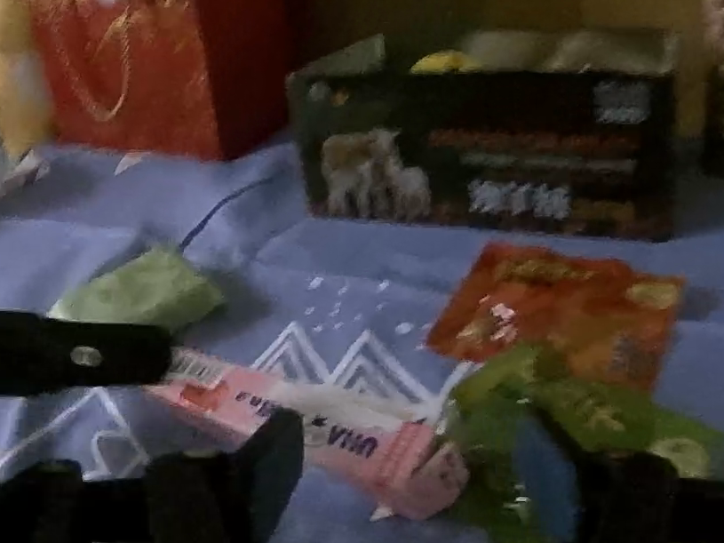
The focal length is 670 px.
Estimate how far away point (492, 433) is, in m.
0.20
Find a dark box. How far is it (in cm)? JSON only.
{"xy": [551, 135], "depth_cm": 29.1}
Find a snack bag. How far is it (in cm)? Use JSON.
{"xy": [605, 315], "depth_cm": 23.6}
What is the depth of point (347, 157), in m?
0.34
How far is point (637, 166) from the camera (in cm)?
28.2
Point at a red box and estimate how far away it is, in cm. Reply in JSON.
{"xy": [181, 67], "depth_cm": 43.9}
